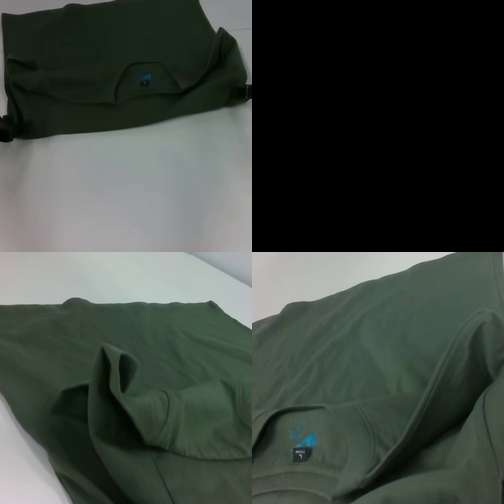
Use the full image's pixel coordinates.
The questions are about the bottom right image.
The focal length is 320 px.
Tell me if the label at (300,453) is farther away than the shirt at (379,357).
No
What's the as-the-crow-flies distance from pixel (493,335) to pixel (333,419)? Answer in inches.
7.2 in
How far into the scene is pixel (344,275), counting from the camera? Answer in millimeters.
595 mm
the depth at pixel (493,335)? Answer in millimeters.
306 mm
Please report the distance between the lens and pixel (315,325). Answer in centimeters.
50.4 cm
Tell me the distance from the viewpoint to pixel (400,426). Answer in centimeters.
28.7 cm
